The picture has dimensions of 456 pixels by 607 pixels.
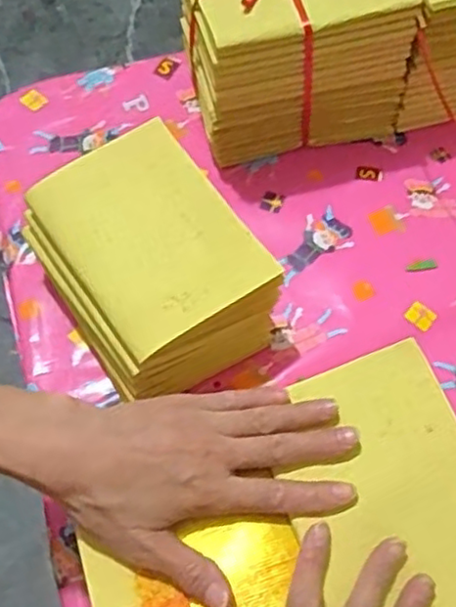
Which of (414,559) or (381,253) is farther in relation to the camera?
(381,253)

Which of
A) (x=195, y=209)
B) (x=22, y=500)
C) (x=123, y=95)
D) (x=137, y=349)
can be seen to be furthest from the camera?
(x=22, y=500)

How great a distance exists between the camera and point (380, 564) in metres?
0.353

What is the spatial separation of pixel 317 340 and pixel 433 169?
19.8 cm

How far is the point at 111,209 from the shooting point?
1.515ft

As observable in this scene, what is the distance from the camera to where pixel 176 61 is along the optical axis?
63.0 cm

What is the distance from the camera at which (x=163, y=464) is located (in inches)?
14.36

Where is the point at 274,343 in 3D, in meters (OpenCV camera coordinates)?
(0.036, 0.031, 0.504)

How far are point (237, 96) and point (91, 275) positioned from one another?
181mm

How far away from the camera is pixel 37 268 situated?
542 mm

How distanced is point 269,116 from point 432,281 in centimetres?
18.6

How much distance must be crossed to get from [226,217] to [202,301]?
0.067 m

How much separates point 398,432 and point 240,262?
0.487 ft

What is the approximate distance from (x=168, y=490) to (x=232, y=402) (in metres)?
0.066

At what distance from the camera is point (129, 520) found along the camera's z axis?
0.355m

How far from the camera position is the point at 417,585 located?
34.7cm

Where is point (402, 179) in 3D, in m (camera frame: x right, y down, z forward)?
(0.151, -0.107, 0.567)

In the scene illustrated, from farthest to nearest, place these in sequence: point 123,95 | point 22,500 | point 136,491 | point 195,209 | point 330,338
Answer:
1. point 22,500
2. point 123,95
3. point 330,338
4. point 195,209
5. point 136,491

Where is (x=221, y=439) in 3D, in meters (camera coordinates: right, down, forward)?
(-0.003, 0.079, 0.382)

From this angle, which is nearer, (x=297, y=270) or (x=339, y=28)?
(x=339, y=28)

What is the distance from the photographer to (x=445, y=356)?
49.2 cm

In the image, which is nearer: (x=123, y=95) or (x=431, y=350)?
(x=431, y=350)

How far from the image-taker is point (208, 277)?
43.3 centimetres
